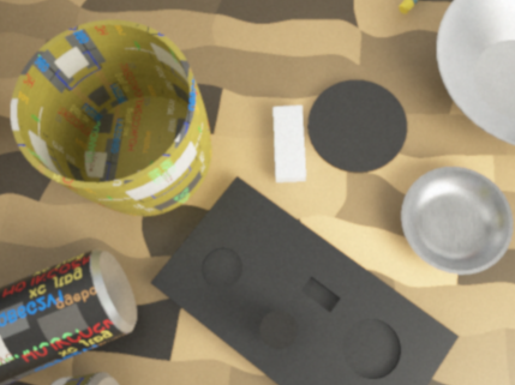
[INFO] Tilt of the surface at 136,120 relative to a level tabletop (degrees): 0°
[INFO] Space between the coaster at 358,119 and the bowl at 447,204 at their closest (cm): 3.1 cm
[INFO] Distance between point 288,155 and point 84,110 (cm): 17.3 cm
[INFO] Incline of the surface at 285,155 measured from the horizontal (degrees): 0°
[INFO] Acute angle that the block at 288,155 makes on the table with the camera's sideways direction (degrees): 88°
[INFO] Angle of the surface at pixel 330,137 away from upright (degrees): 90°
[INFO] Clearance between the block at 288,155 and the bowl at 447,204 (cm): 8.1 cm
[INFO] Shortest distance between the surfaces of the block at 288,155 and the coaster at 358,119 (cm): 0.4 cm
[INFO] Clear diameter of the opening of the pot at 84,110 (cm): 11.5 cm
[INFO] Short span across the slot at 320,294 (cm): 1.4 cm
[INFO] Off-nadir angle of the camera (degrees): 17°
